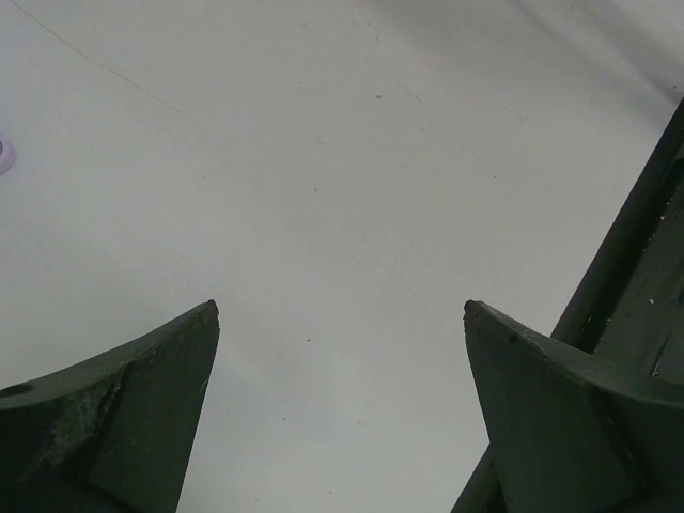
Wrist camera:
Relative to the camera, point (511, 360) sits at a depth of 10.8 centimeters.
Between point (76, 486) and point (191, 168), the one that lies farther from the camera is point (191, 168).
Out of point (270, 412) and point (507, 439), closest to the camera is point (507, 439).
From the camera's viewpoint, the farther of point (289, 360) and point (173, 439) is point (289, 360).
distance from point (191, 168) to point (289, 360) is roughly 15.7 centimeters
